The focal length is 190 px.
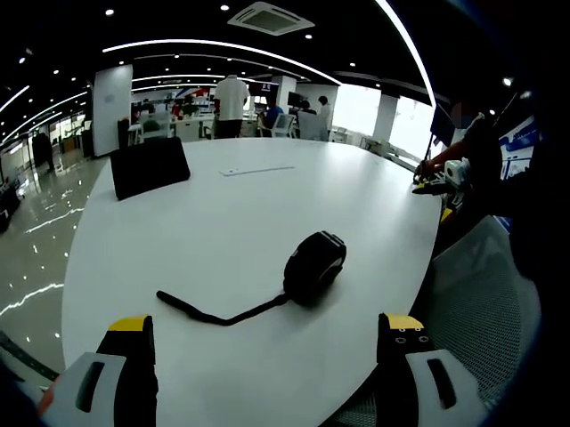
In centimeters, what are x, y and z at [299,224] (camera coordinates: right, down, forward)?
(4.9, 0.0, 38.8)

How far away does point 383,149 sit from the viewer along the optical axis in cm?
410.0

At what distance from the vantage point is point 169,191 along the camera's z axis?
42.7 cm

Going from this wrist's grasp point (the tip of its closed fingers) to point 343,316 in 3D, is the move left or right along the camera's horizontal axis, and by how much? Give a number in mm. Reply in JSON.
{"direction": "right", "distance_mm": 89}

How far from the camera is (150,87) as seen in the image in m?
4.163

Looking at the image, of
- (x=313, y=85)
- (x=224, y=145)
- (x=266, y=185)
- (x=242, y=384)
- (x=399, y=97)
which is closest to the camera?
(x=242, y=384)

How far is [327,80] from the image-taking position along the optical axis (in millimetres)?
4969

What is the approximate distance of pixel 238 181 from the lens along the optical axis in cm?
51.8

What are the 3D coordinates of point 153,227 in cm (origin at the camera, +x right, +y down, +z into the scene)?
(-23.5, 0.5, 31.2)

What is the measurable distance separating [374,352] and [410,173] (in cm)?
157.3

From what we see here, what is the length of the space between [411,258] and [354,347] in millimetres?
272

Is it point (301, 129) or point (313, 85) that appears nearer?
point (301, 129)

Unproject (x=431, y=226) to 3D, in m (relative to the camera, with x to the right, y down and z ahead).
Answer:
(0.549, 0.006, 0.499)

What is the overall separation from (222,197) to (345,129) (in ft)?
20.283

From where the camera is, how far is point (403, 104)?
3.720 metres

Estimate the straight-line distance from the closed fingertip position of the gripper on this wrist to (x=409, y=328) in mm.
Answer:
81

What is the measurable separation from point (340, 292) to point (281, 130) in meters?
3.362

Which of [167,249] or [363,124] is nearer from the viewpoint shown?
[167,249]

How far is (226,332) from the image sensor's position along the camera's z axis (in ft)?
0.621

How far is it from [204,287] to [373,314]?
0.244 metres

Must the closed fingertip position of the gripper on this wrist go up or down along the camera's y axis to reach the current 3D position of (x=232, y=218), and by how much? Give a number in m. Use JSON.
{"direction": "up", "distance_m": 0.071}

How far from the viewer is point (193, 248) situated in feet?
0.948

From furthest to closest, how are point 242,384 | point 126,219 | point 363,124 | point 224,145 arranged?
1. point 363,124
2. point 224,145
3. point 126,219
4. point 242,384

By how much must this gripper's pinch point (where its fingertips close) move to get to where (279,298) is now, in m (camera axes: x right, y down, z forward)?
(0.001, 0.039, 0.122)

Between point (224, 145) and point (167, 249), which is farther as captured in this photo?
point (224, 145)

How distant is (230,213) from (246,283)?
7.01 inches

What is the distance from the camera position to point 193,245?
0.293 meters
